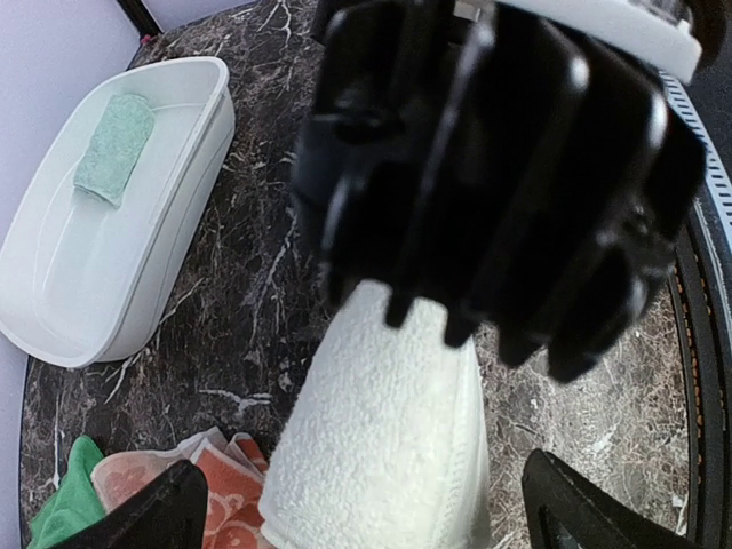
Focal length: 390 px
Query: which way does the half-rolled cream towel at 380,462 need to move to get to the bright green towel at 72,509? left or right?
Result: left
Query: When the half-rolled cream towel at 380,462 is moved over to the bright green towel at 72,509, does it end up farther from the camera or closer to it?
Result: farther
